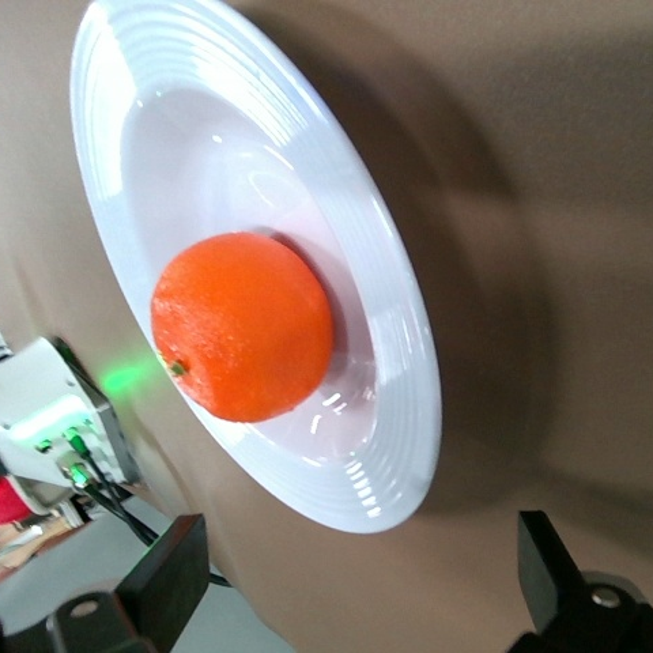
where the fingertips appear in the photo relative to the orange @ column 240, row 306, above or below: Below.
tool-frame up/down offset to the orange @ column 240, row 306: 2.5 in up.
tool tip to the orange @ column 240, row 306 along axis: 1.1 in.
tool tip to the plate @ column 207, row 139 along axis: 2.3 in.
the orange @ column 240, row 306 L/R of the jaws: Left.
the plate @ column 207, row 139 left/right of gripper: Left.
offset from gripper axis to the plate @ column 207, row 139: 2.5 in left / 5.1 in up.
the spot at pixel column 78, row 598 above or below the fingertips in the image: Below.
